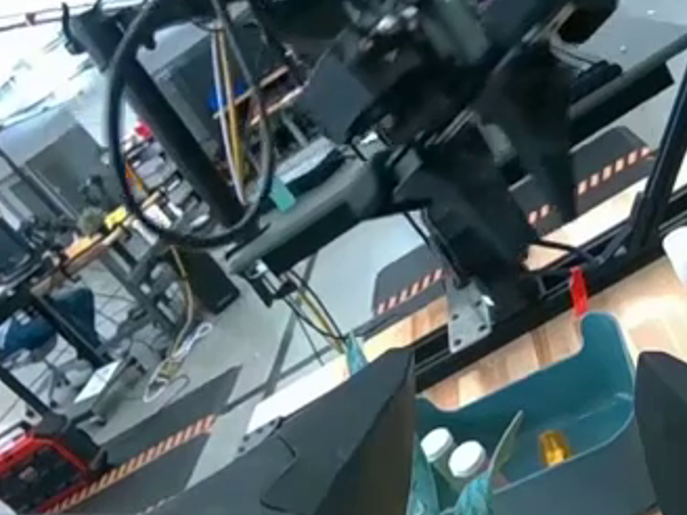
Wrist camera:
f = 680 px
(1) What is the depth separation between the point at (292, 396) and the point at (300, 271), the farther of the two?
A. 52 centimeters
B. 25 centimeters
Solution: B
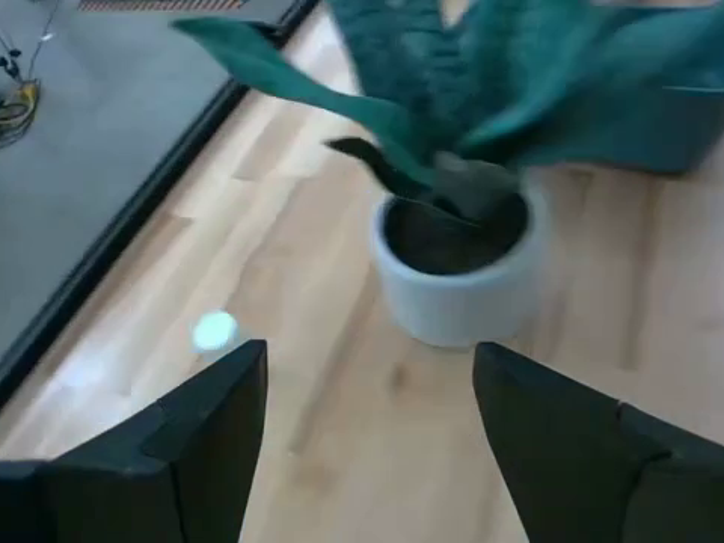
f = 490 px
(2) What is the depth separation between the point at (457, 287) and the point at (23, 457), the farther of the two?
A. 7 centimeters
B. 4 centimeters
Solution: A
